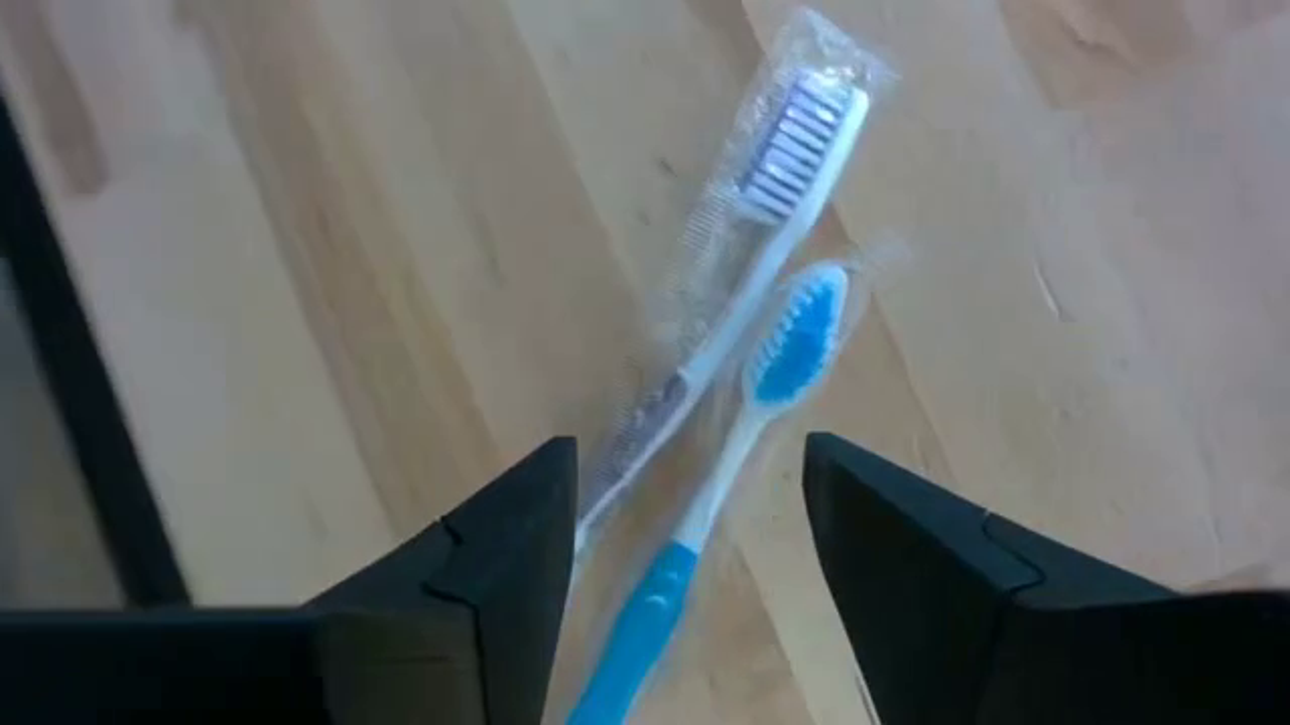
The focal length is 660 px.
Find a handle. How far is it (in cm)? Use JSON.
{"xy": [652, 611], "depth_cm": 13.9}
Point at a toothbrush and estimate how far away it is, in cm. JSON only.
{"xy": [791, 361], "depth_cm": 12.6}
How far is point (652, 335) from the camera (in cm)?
14.0
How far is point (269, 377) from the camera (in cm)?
16.3
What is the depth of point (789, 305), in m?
0.128
